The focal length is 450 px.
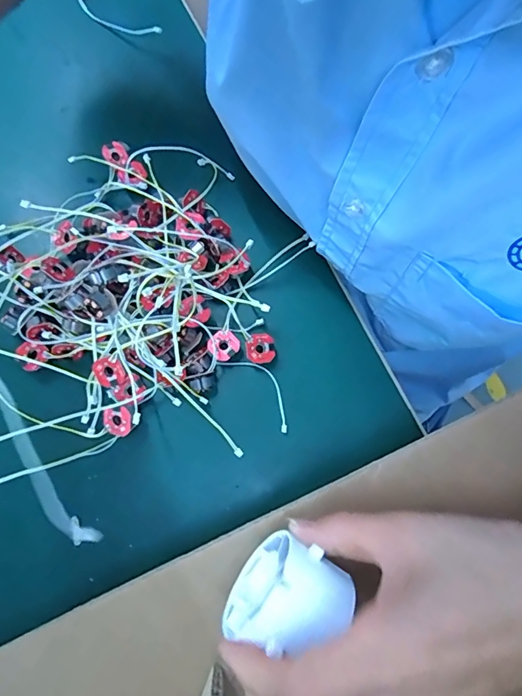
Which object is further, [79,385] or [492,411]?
[79,385]

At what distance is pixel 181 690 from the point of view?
22.0 cm

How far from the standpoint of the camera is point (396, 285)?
0.252 meters

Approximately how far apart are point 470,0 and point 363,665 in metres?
0.216

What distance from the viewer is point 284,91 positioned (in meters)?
0.200

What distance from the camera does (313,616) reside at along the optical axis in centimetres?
17.8

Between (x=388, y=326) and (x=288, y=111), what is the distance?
16.2 centimetres

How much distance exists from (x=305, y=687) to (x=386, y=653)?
0.094ft

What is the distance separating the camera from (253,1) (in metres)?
0.177

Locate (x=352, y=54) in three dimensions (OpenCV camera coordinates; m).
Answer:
(0.035, -0.112, 0.170)

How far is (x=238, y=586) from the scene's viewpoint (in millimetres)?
207

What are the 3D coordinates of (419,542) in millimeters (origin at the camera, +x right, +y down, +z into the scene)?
(60, 74, 169)

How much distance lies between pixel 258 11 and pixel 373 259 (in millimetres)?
126

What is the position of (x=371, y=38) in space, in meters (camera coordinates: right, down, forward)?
(0.040, -0.113, 0.163)

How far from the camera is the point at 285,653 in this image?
16.8 centimetres

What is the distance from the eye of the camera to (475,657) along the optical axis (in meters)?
0.148

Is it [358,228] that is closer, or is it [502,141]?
[502,141]

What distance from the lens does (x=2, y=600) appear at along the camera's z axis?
27.7 centimetres

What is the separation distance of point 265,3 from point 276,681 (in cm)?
24.9

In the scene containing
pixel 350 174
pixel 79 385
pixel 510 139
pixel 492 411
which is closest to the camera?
pixel 510 139

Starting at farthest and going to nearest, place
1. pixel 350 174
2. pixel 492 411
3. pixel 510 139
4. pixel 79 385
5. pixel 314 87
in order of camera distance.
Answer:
pixel 79 385
pixel 492 411
pixel 350 174
pixel 314 87
pixel 510 139

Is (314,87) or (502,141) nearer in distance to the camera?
(502,141)
